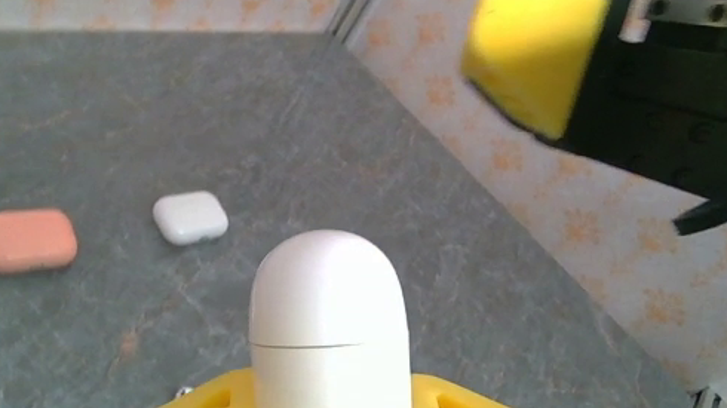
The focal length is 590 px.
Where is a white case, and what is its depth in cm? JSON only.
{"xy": [330, 385], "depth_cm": 6.8}
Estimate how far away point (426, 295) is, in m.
0.582
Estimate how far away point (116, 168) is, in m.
0.499
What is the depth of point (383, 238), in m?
0.613
